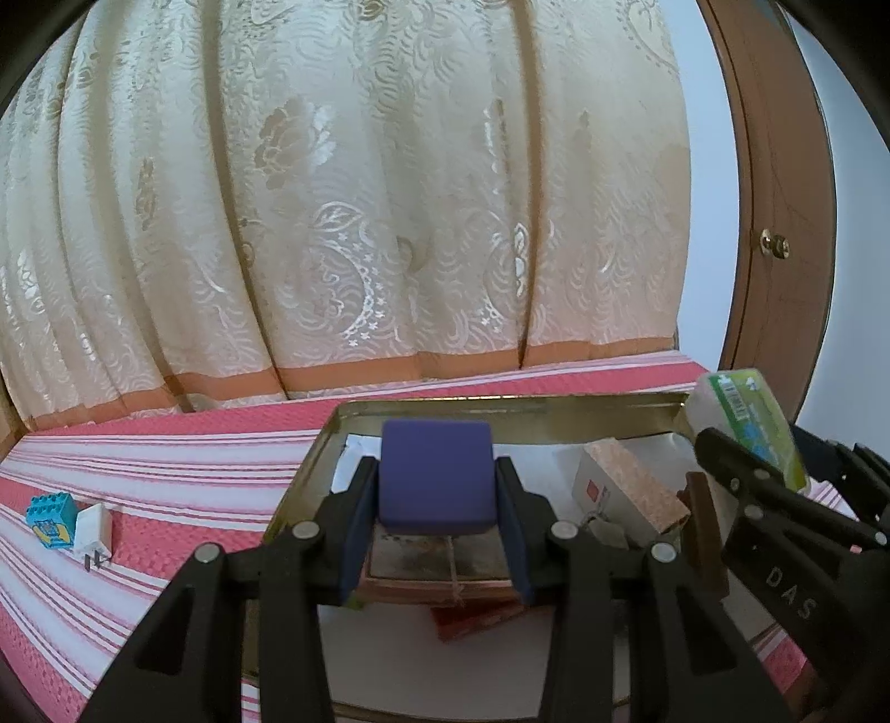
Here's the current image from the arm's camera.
<question>Not the length, the width: how wide is the blue block at pixel (437, 465) in mm?</question>
<answer>38</answer>
<question>I'd like the distance from the camera to the blue block at pixel (437, 465). [mm]</question>
<answer>111</answer>
